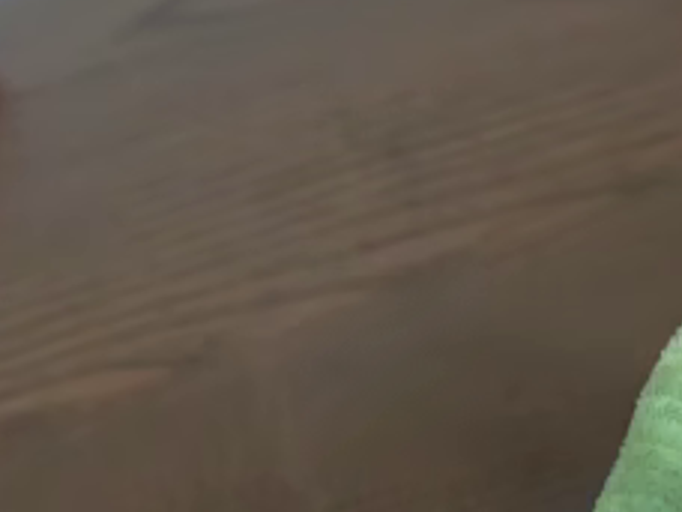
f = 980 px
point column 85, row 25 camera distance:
54.2 centimetres.
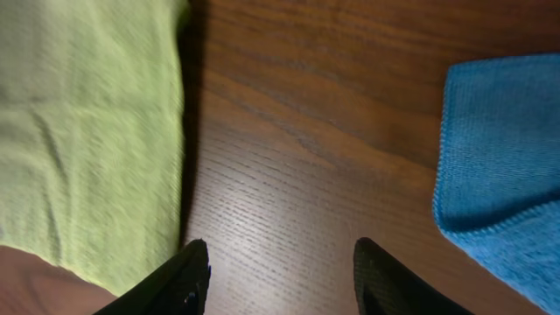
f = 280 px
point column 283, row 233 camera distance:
19.1 centimetres.
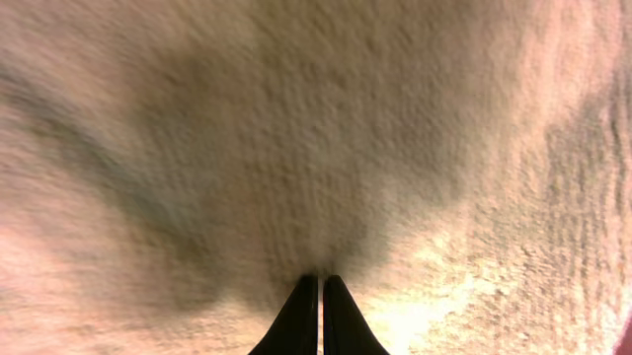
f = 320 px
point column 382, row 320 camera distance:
9.8 centimetres.
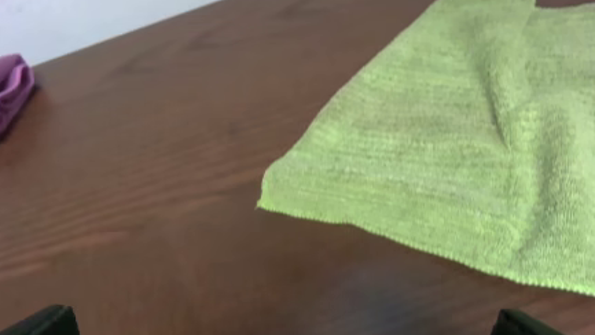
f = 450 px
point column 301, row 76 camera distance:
41.8 centimetres.
